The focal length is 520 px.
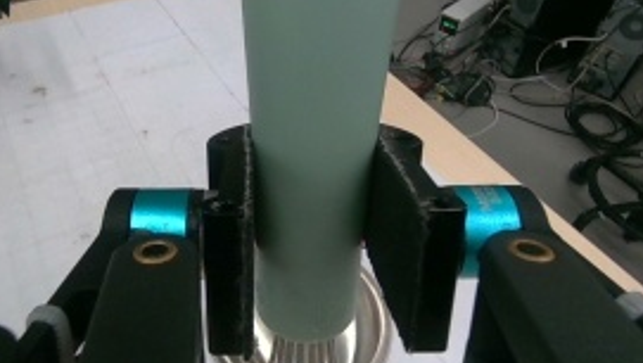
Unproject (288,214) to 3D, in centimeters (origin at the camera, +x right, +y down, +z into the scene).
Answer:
(-0.6, 0.6, 9.6)

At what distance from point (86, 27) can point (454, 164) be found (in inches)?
20.43

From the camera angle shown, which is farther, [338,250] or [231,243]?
[338,250]

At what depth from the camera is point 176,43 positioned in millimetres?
666

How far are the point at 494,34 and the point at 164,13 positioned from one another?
1.341 metres

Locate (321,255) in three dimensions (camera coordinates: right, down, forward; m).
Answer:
(0.000, 0.014, 0.101)

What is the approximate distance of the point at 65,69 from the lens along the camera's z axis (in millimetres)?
607

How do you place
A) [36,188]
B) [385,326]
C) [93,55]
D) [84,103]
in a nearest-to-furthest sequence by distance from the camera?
[385,326]
[36,188]
[84,103]
[93,55]

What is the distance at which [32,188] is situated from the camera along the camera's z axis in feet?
1.561

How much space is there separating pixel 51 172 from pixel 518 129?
4.749 ft

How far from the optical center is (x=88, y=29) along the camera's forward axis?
26.42 inches

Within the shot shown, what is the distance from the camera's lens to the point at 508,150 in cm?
157.7

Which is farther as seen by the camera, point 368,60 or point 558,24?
point 558,24

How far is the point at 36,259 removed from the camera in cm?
42.5

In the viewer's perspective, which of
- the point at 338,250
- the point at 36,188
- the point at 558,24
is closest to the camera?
the point at 338,250

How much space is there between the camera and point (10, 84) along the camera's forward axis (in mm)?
578

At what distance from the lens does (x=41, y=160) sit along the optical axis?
502 millimetres

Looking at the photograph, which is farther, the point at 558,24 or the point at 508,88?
the point at 508,88

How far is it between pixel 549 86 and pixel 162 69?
4.992 feet

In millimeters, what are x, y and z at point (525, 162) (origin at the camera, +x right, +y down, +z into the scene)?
(574, -58, 1553)

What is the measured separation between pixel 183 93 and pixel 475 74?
1326mm

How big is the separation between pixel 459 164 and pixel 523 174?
40.96 inches

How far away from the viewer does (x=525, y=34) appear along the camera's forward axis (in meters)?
1.651
